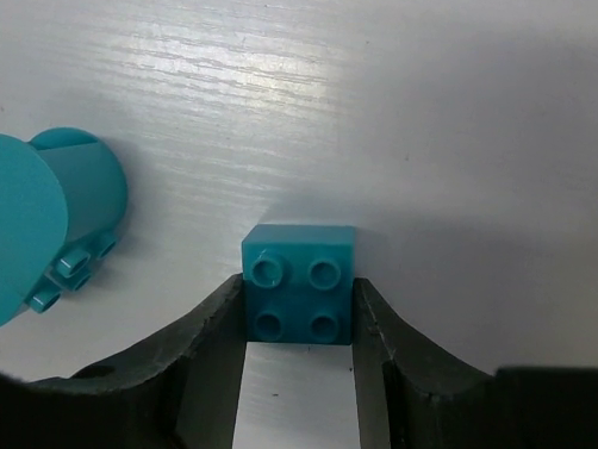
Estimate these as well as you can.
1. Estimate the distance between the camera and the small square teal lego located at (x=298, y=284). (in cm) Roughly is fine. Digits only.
13
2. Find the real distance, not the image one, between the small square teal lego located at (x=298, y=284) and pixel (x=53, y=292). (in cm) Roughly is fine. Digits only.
7
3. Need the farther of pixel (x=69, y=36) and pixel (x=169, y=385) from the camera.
pixel (x=69, y=36)
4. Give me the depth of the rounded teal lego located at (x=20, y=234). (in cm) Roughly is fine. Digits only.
12
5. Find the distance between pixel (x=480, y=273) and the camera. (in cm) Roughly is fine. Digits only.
14
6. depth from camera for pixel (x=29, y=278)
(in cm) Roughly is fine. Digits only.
13
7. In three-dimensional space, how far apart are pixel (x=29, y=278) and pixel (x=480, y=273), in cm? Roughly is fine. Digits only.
13
